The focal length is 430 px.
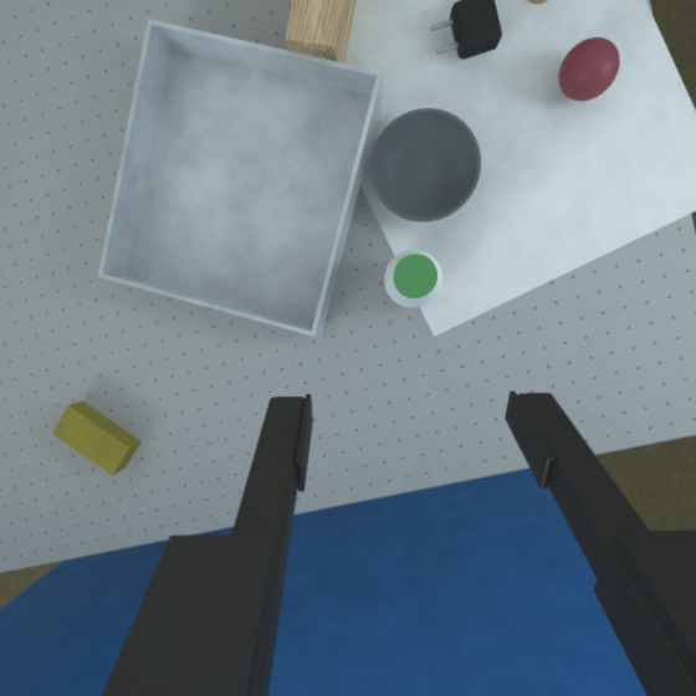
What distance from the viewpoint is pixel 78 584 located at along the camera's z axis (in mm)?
912

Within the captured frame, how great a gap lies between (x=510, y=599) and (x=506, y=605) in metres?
0.012

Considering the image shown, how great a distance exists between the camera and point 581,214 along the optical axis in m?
0.375

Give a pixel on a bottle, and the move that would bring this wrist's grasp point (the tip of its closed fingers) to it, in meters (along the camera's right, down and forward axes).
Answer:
(413,279), offset (0.024, -0.066, 0.150)

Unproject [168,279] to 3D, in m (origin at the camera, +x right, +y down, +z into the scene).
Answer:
(-0.172, -0.066, 0.415)

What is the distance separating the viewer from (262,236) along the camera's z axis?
1.320ft

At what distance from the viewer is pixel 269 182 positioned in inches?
15.63

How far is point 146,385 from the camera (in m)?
0.432

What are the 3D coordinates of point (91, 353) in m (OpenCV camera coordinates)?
(-0.257, 0.006, 0.435)

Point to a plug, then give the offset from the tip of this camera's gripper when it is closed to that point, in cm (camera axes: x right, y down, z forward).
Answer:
(472, 27), offset (8.0, -27.8, 20.5)

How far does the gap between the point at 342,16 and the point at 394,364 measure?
288 millimetres

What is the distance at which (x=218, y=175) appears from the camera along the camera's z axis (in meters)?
0.401

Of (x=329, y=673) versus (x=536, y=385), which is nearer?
(x=536, y=385)

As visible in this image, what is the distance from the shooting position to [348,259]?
1.314 ft

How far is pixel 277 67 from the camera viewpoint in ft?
1.238

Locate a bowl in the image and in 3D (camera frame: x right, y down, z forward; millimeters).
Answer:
[425,164], at (68, -161, 381)

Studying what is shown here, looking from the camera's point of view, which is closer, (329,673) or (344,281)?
(344,281)

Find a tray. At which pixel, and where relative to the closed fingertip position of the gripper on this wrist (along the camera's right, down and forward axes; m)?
[239, 175], offset (-0.121, -0.178, 0.254)

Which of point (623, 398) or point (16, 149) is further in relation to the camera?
point (16, 149)

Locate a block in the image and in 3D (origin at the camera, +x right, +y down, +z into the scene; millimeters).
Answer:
[96, 438], at (-244, 87, 421)

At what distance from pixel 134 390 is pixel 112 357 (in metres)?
0.040

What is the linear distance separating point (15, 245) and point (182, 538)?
1.559ft

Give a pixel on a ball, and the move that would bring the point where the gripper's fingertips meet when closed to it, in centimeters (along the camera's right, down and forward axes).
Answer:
(589,68), offset (16.2, -23.0, 18.2)
